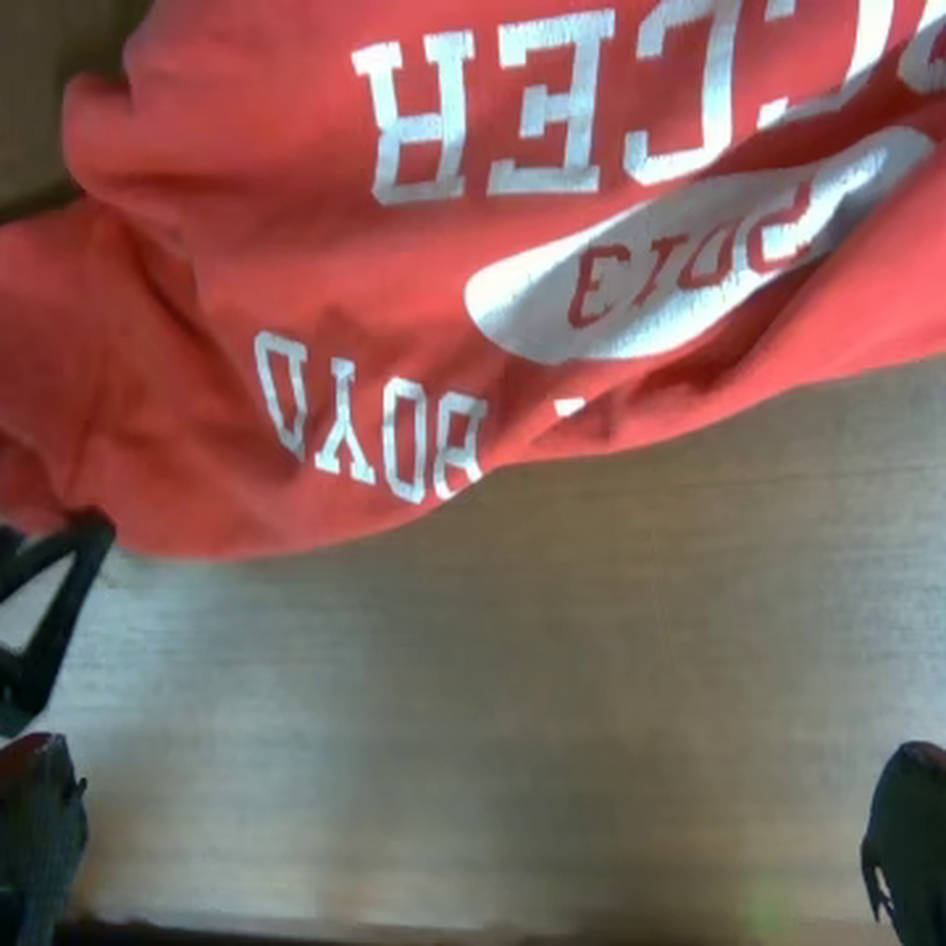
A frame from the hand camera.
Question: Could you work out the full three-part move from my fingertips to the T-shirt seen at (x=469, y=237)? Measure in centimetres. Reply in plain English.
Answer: It needs 0.4 cm to the left, 2.5 cm up and 21.0 cm forward.

